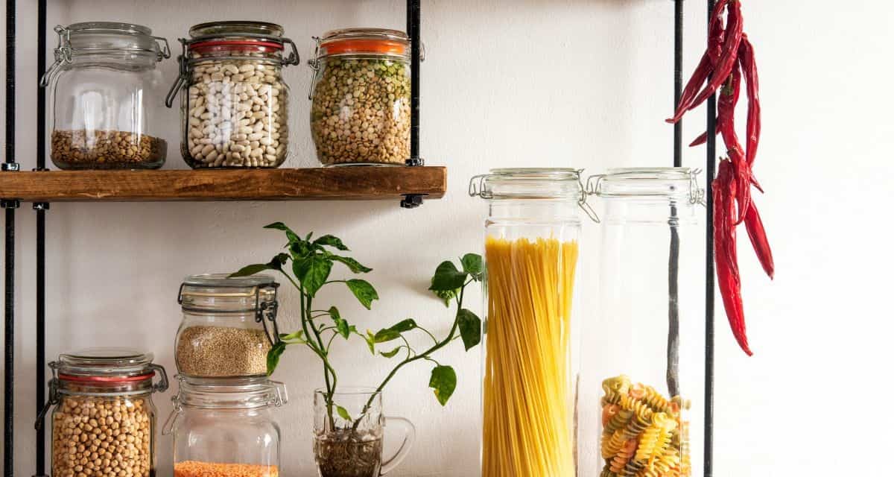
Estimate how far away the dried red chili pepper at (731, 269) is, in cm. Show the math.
Endpoints: (721, 160), (741, 349)
Actual size: about 22.3 cm
Size in the image = sqrt((741 - 721)^2 + (349 - 160)^2) = 190 px
Focal length: about 780 px
Distance = focal length * actual size / size in the image = 780 * 22.3 / 190 = 91.5 cm
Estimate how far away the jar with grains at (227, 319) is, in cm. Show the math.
Endpoints: (174, 338), (278, 337)
Actual size: about 12.4 cm
Size in the image = sqrt((278 - 174)^2 + (338 - 337)^2) = 104 px
Distance = focal length * actual size / size in the image = 780 * 12.4 / 104 = 93.0 cm
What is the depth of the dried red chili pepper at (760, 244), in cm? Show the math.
Endpoints: (747, 208), (772, 277)
Actual size: about 8.7 cm
Size in the image = sqrt((772 - 747)^2 + (277 - 208)^2) = 73 px
Distance = focal length * actual size / size in the image = 780 * 8.7 / 73 = 93.0 cm
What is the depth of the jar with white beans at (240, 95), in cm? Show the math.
Endpoints: (232, 20), (232, 168)
Actual size: about 17.2 cm
Size in the image = 168 - 20 = 148 px
Distance = focal length * actual size / size in the image = 780 * 17.2 / 148 = 90.6 cm
